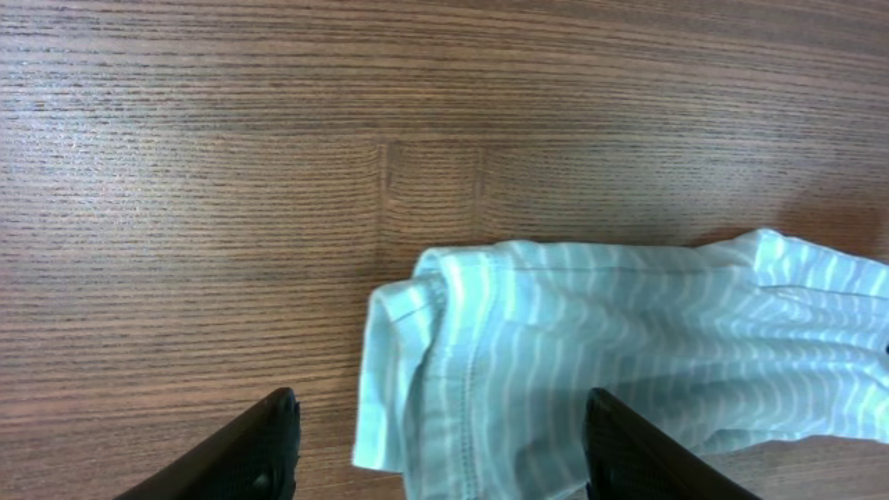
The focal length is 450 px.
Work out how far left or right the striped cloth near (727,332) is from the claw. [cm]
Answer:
13.0 cm to the right.
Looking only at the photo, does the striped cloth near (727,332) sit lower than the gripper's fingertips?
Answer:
No.
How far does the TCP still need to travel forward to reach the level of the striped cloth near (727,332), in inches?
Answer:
3.9 in.
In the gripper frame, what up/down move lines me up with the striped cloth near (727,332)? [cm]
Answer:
5.3 cm down.
